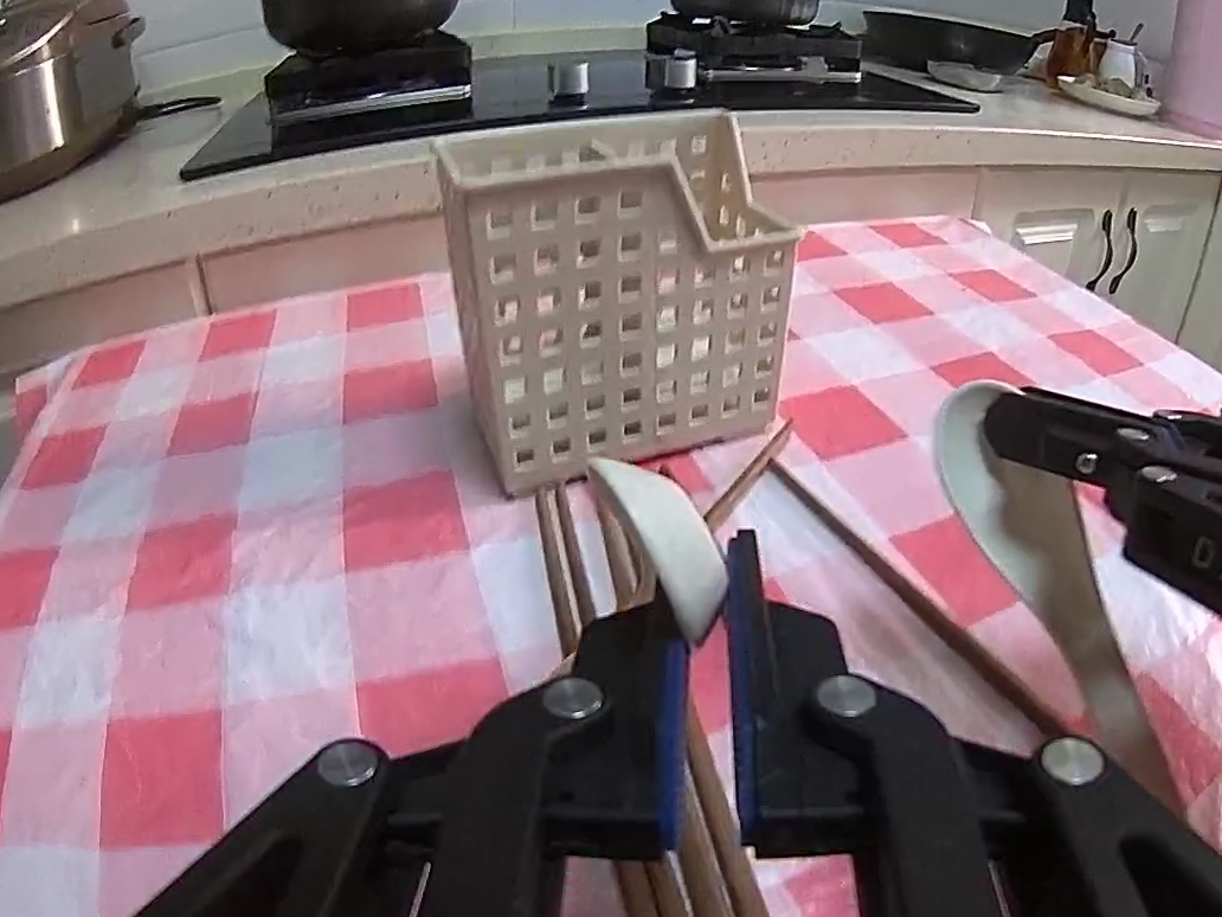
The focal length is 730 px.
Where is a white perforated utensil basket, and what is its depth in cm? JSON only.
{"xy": [617, 268], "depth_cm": 28.6}
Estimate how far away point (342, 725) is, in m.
0.211
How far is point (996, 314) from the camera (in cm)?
51.5
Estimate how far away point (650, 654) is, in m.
0.085
